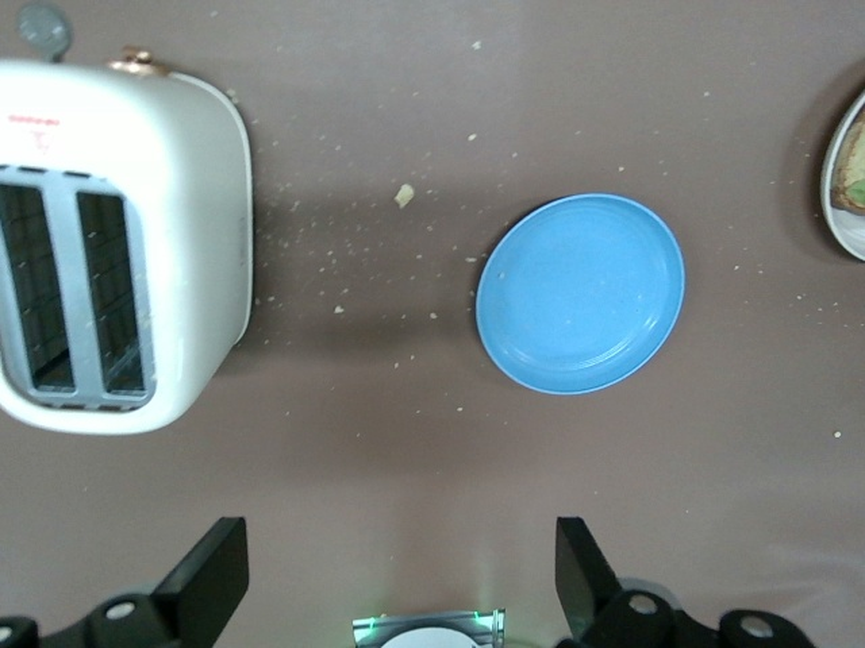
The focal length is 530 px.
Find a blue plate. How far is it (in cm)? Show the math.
Pixel: (583, 293)
Edges: (476, 294), (683, 294)
Span in pixels = 683 − 476 = 207 px
Physical span ≈ 19.9 cm
Distance from the camera = focal length × physical span ÷ span in pixels = 530 × 19.9 ÷ 207 = 51.0 cm
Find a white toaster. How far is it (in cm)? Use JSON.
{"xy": [189, 245], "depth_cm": 30.8}
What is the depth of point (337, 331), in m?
0.500
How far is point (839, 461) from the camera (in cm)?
62.9
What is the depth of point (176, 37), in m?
0.392
